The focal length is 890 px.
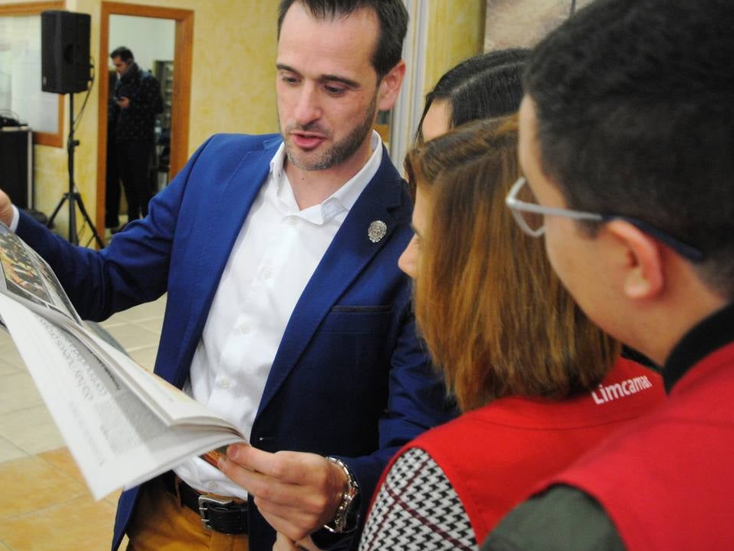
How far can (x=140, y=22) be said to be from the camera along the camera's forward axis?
10.9 meters

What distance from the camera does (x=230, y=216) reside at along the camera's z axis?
162 centimetres

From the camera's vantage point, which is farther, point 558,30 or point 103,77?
point 103,77

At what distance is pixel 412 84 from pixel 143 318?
9.10ft

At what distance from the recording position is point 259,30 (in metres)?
8.75

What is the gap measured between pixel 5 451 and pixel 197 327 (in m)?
2.69

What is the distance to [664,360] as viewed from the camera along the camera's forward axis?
68 centimetres

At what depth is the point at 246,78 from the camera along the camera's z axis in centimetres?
873

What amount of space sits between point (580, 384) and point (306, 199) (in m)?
0.83

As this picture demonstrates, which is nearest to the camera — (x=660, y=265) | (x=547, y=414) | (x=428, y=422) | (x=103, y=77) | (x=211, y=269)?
(x=660, y=265)

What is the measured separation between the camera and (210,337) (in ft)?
5.24

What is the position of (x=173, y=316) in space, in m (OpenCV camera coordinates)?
(-0.36, 0.08, 1.64)

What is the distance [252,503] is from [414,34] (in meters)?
6.01

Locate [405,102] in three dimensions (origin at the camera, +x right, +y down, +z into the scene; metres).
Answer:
(0.32, -1.40, 7.17)

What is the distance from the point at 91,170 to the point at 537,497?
7911mm

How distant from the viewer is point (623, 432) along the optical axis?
60cm

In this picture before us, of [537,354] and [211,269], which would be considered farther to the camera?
[211,269]

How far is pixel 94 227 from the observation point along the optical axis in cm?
737

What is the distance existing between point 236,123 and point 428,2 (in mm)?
2617

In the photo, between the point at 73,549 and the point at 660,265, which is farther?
the point at 73,549

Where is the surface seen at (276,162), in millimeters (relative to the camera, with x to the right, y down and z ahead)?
(-168, -210, 1647)

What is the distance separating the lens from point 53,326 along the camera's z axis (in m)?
1.03

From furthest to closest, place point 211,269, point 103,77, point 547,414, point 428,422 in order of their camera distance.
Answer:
point 103,77 > point 211,269 > point 428,422 > point 547,414
